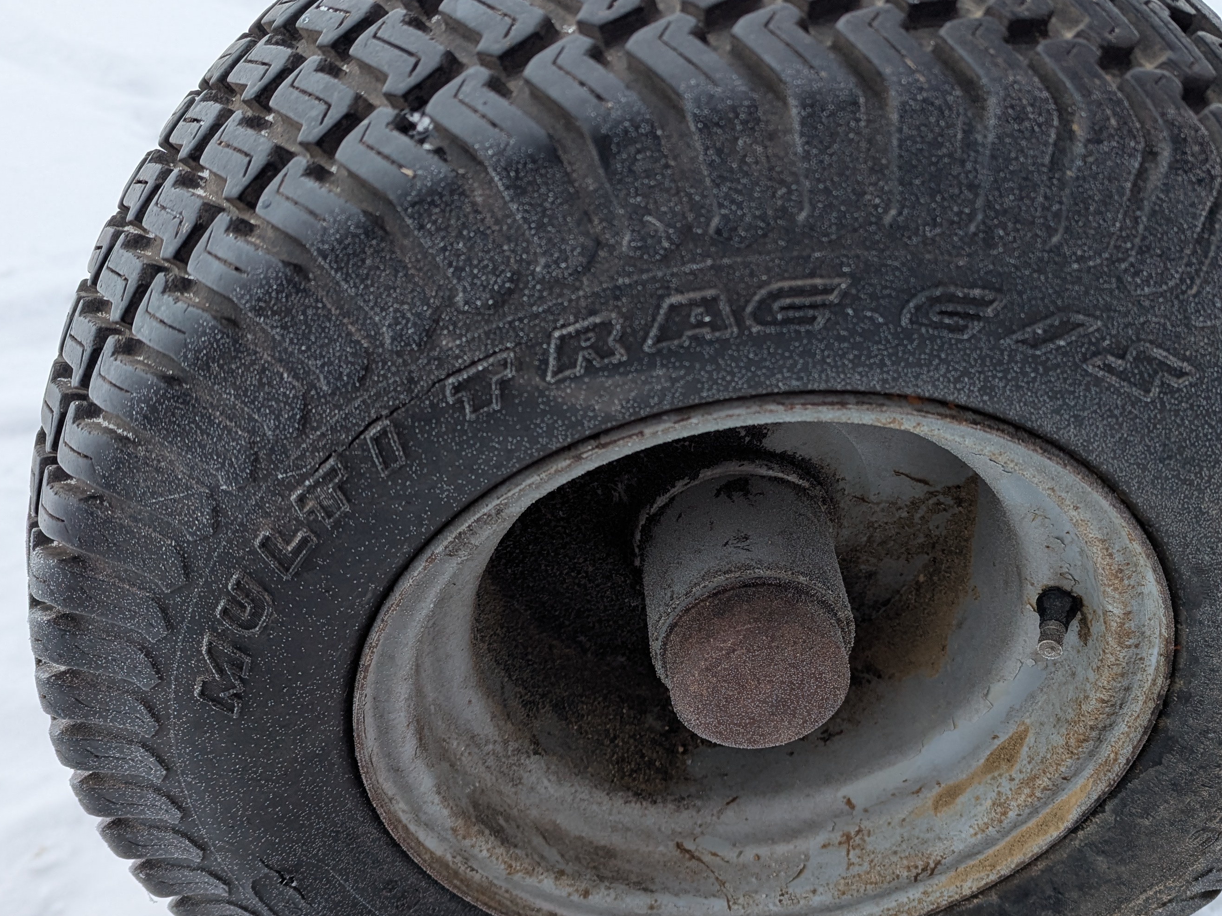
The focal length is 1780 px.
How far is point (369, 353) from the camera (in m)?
0.422
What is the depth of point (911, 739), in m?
0.588
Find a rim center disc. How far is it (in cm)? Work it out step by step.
Location: (825, 804)
Endpoints: (367, 782), (1170, 606)
Apparent span = √((1170 − 367)² + (782 − 606)²) = 822 px
Real span ≈ 26.5 cm
Distance from the camera = focal length × real span ÷ apparent span = 1780 × 26.5 ÷ 822 = 57.4 cm
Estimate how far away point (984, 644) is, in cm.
57.5
